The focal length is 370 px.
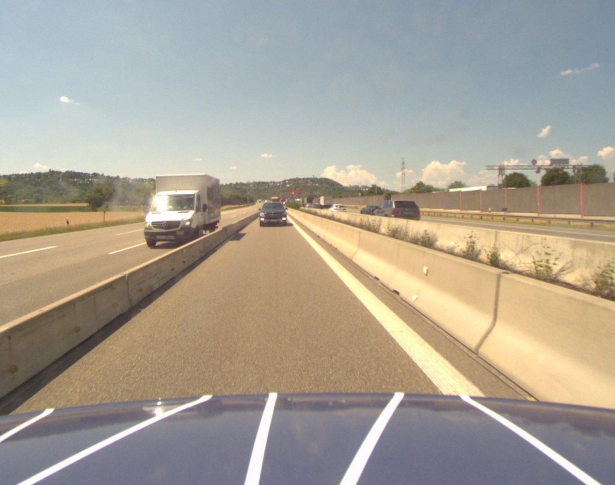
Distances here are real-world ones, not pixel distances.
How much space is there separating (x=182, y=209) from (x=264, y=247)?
14.5 feet

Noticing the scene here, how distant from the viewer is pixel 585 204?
38856mm

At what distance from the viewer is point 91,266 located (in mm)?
10659

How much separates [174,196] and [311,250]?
6.31 m

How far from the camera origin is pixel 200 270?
9641mm

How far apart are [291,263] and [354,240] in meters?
1.86

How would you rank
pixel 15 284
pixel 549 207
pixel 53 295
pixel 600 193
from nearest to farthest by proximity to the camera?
1. pixel 53 295
2. pixel 15 284
3. pixel 600 193
4. pixel 549 207

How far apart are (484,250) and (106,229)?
27480 millimetres

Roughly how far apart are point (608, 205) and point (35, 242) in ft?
149

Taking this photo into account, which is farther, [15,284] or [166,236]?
[166,236]

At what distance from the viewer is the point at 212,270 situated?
949cm

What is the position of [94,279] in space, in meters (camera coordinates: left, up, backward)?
(5.18, -0.90, -8.65)

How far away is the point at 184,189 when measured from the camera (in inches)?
627

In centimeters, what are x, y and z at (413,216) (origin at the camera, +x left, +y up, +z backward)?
(-558, 151, -2081)

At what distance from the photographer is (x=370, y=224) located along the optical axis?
20844mm

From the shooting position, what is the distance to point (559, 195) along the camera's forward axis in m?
42.1

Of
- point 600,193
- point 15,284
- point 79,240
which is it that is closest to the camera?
point 15,284

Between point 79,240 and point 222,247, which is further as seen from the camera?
point 79,240

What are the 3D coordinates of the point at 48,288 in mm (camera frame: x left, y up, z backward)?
(5722, -1000, -7797)

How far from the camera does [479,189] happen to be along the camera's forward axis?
2255 inches

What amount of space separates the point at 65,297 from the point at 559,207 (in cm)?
4724

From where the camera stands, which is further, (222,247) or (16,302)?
(222,247)

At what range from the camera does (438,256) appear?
10948 millimetres
